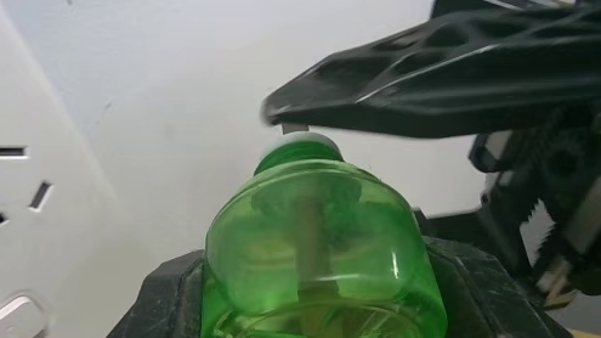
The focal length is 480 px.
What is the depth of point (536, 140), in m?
0.122
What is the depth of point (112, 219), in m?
0.144
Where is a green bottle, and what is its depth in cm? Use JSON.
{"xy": [316, 306], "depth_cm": 7.4}
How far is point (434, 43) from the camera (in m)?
0.096
